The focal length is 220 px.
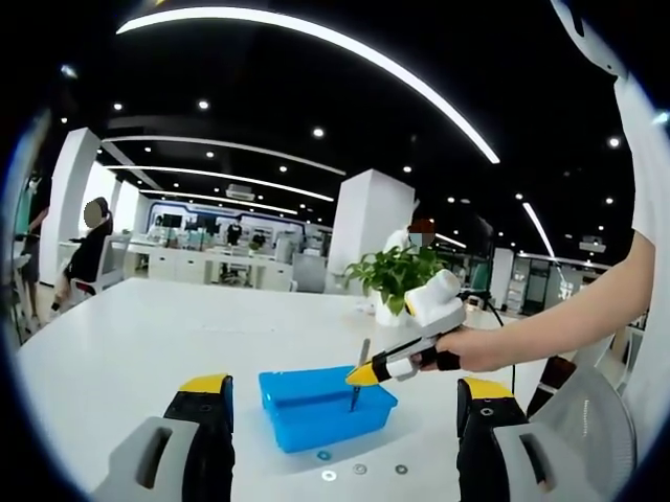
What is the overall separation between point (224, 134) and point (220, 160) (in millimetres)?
1094

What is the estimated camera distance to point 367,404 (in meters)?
0.312

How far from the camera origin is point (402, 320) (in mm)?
839

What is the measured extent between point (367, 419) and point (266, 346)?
0.327 m

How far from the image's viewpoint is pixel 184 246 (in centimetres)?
396.6

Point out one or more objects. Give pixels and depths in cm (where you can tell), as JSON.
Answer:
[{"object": "tweezers", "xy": [356, 388], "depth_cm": 30.2}, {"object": "blue container", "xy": [315, 413], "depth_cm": 28.1}, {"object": "potted plant", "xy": [398, 276], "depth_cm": 73.3}, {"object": "white table", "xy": [127, 346]}]

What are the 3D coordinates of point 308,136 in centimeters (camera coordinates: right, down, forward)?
(-55.5, -192.4, 263.3)

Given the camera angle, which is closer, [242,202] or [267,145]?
[267,145]

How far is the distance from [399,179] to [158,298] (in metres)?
3.657

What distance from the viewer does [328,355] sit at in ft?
1.672

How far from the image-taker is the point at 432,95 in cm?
125.9

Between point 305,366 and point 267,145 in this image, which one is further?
point 267,145

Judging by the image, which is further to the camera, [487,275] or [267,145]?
[267,145]

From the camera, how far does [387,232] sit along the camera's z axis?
321.0 centimetres

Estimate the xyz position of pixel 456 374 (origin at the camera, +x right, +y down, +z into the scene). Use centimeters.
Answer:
(27.0, 25.2, 45.7)

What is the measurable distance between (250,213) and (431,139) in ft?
12.924

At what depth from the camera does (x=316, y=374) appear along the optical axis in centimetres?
32.4

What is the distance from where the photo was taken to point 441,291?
0.838ft
